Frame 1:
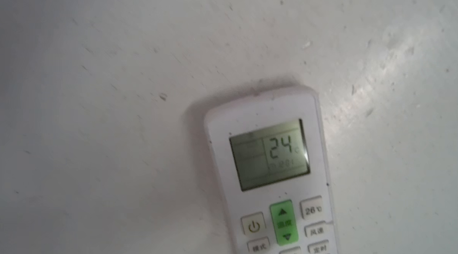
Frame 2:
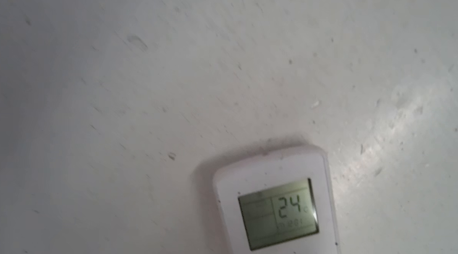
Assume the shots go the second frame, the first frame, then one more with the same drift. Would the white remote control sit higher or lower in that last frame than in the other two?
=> Higher
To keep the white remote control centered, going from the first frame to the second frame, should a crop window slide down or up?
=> Down
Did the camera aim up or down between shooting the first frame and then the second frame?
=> Up
